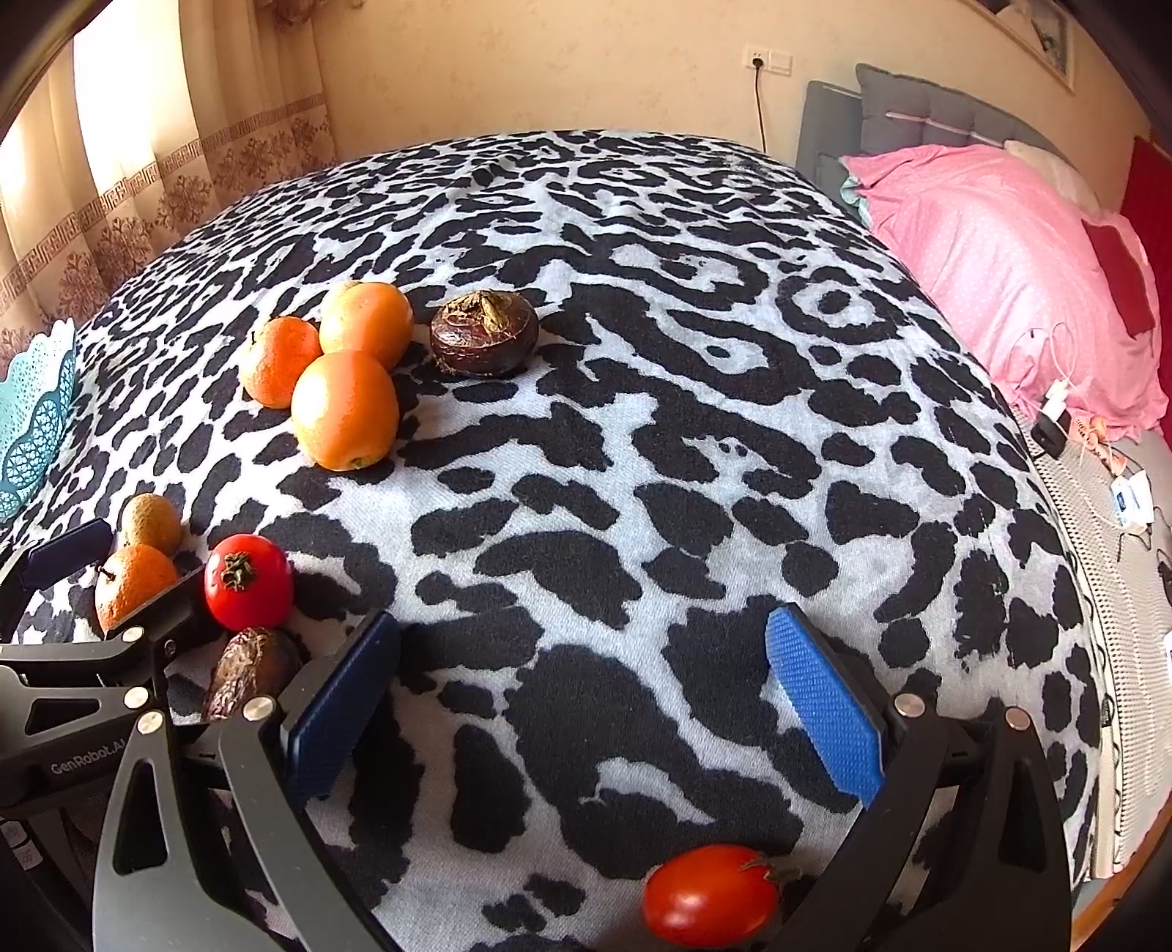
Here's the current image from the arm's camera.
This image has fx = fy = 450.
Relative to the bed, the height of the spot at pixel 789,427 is 0 millimeters.
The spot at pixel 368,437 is 15 millimeters above the bed.
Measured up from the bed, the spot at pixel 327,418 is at 23 millimeters.
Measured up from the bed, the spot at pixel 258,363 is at 25 millimeters.
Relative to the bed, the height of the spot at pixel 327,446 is 17 millimeters.
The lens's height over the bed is 112 millimeters.
